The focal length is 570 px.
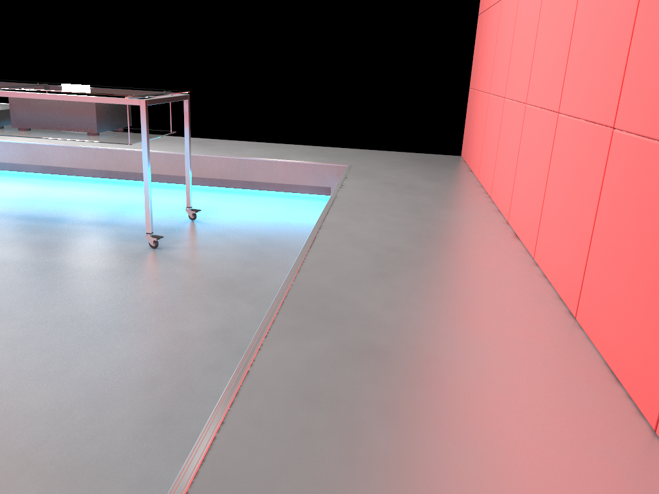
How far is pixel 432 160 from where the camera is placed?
4.07 metres

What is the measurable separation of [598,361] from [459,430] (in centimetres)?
48

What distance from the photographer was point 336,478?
0.88 metres

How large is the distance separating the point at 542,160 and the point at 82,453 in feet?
5.46

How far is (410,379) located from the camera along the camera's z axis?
3.87 ft

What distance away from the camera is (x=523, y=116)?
7.67ft

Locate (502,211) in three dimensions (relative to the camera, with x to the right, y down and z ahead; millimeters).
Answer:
(788, -162, 2593)

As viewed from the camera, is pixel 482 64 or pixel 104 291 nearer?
pixel 104 291

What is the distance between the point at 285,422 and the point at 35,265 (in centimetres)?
180

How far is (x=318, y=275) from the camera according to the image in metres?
1.73

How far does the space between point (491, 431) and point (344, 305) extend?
1.92 ft

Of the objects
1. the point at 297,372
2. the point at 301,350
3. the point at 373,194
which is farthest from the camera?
the point at 373,194

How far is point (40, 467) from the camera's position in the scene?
1.23m

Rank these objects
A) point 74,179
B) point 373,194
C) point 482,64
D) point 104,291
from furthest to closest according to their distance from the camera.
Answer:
point 74,179 → point 482,64 → point 373,194 → point 104,291

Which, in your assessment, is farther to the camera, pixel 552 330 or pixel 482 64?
pixel 482 64

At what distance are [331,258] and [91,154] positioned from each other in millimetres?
2626

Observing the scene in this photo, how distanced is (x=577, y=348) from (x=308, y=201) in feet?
8.43

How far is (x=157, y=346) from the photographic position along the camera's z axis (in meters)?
1.77

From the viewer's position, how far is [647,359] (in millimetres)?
1095

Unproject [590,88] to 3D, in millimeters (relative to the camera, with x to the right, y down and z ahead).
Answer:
(710, -432, 1553)

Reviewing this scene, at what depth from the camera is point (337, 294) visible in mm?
1597

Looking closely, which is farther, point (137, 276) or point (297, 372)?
point (137, 276)

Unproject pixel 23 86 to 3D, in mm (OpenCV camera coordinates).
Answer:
(-1423, -747, 2653)
